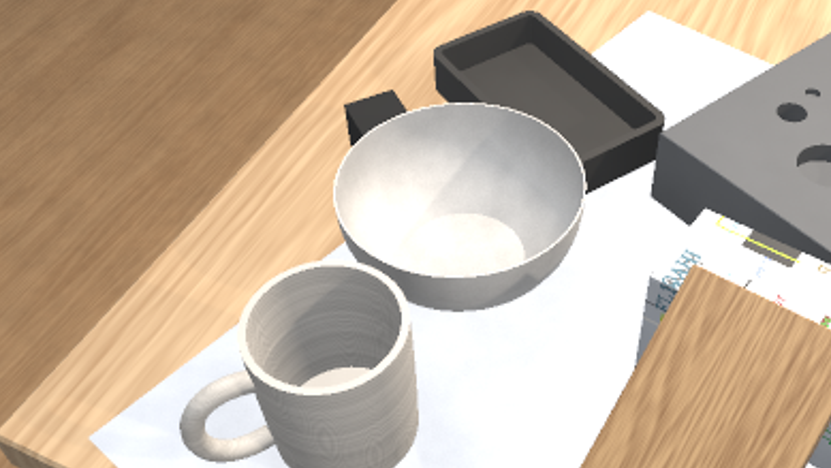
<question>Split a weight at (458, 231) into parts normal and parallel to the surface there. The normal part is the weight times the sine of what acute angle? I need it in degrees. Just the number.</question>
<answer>90</answer>
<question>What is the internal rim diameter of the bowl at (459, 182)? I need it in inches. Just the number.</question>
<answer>4.8</answer>
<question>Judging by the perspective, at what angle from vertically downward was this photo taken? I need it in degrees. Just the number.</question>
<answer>44</answer>
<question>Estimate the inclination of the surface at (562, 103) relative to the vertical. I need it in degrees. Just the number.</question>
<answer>90</answer>
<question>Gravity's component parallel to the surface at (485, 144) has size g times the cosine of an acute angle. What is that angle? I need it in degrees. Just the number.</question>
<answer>20</answer>
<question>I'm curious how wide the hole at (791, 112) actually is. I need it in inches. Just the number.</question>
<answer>0.6</answer>
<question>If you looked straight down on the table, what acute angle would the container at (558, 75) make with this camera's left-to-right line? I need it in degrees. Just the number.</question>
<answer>60</answer>
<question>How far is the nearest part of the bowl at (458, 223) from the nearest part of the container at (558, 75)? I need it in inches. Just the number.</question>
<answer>0.5</answer>
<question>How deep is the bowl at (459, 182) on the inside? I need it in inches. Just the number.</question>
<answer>2.1</answer>
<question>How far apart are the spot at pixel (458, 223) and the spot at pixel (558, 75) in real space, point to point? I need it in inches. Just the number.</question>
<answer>5.7</answer>
